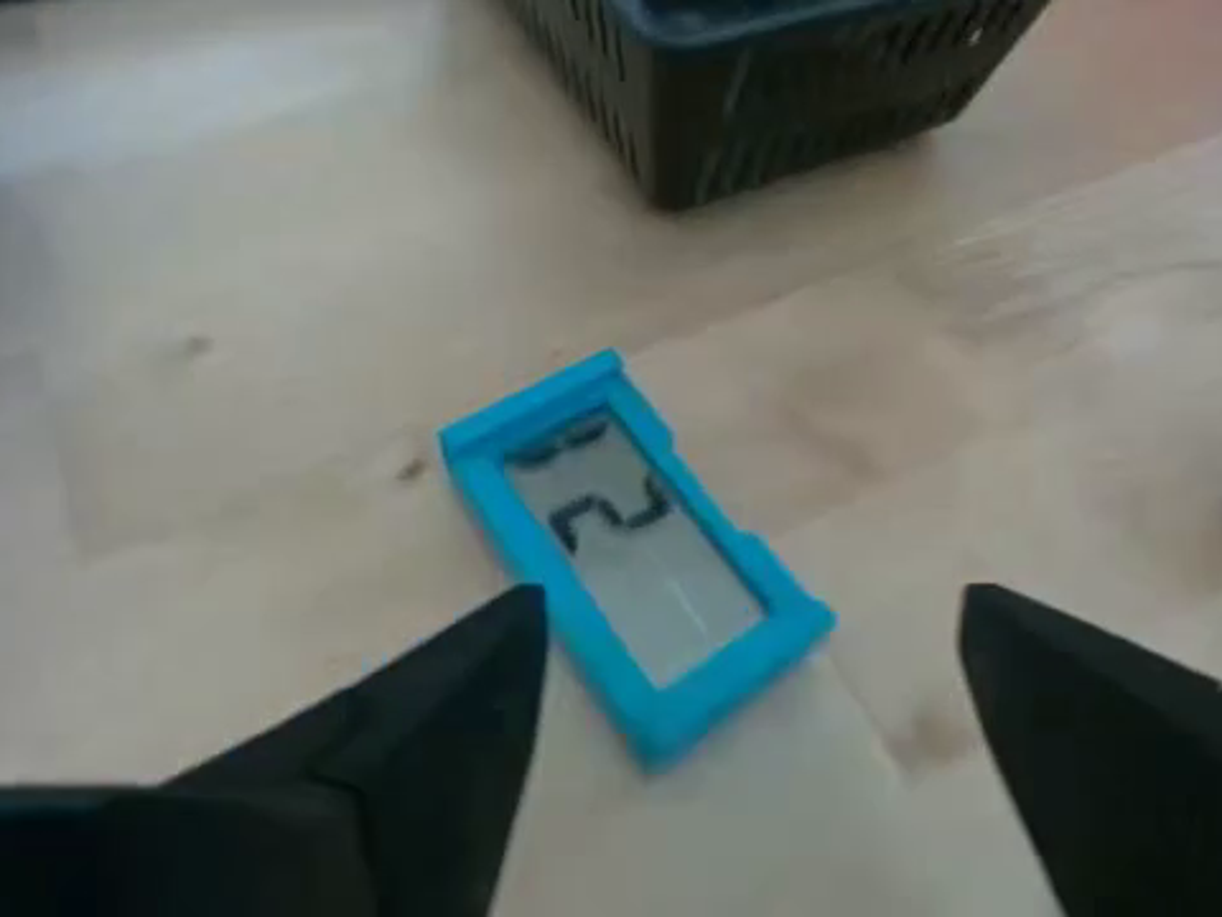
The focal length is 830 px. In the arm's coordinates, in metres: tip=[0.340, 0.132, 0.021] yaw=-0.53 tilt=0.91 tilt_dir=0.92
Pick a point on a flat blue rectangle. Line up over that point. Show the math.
Flat blue rectangle: pixel (627, 551)
Going straight down, the gripper lands at: (729, 644)
Offset right in the image ≈ -0.015 m
Offset up in the image ≈ 0.016 m
Image right, in the arm's axes = (cos(yaw), sin(yaw)) = (cos(-0.53), sin(-0.53)) = (0.863, -0.506)
Image up, in the arm's axes = (-sin(yaw), cos(yaw)) = (0.506, 0.863)
Move = offset right * image right + offset up * image up = -0.015 * (0.863, -0.506) + 0.016 * (0.506, 0.863) = (-0.005, 0.021) m
Target = tip + move = (0.340, 0.132) + (-0.005, 0.021) = (0.335, 0.153) m
Distance to move = sqrt((-0.005)^2 + 0.021^2) = 0.022 m
Already lined up (within 0.02 m)? 0.022 >= 0.02, so no
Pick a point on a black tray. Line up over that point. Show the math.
Black tray: pixel (772, 92)
Going straight down, the gripper lands at: (729, 644)
Offset right in the image ≈ 0.008 m
Offset up in the image ≈ 0.102 m
Image right, in the arm's axes = (cos(yaw), sin(yaw)) = (cos(-0.53), sin(-0.53)) = (0.863, -0.506)
Image up, in the arm's axes = (-sin(yaw), cos(yaw)) = (0.506, 0.863)
Move = offset right * image right + offset up * image up = 0.008 * (0.863, -0.506) + 0.102 * (0.506, 0.863) = (0.059, 0.084) m
Target = tip + move = (0.340, 0.132) + (0.059, 0.084) = (0.399, 0.216) m
Distance to move = sqrt(0.059^2 + 0.084^2) = 0.103 m
Already lined up (within 0.02 m)? 0.103 >= 0.02, so no
